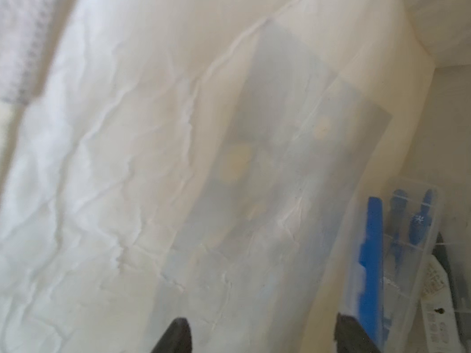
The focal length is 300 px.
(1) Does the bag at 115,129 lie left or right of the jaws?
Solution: Left.
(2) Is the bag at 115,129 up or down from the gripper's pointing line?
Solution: Up.
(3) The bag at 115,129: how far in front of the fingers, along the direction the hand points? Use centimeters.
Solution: 1.0 centimeters.
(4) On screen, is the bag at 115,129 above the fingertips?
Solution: Yes.
